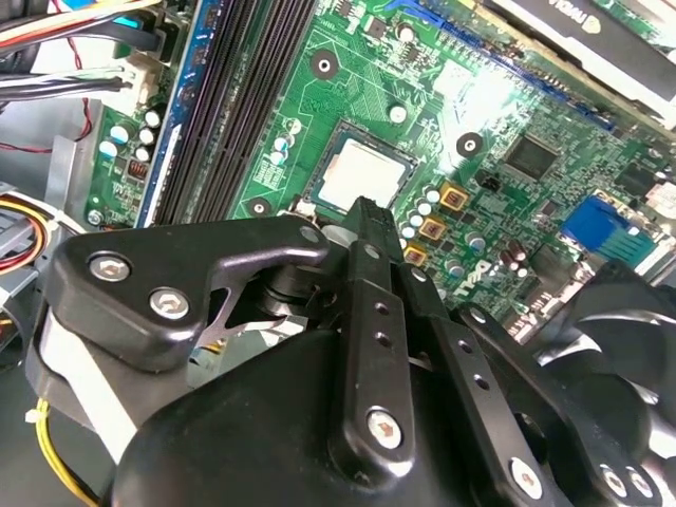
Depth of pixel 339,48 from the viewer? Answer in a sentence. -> Seen from the camera, pixel 339,48 lies at a depth of 17.5 cm.
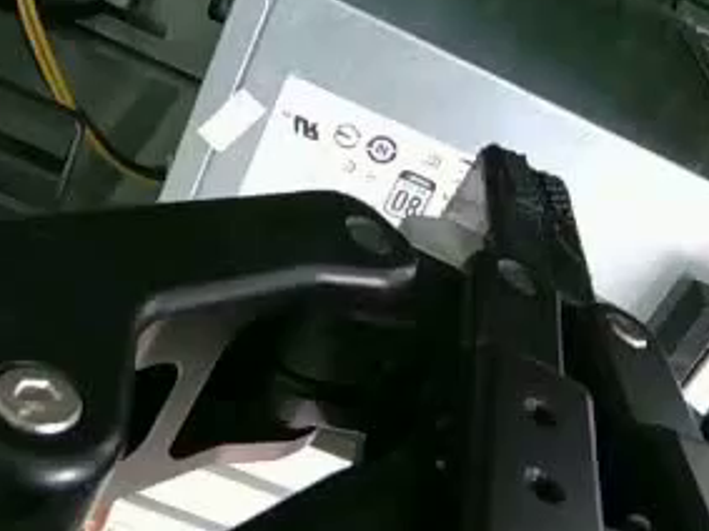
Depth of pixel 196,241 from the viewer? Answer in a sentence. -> Seen from the camera, pixel 196,241 lies at a depth of 10.1 cm.
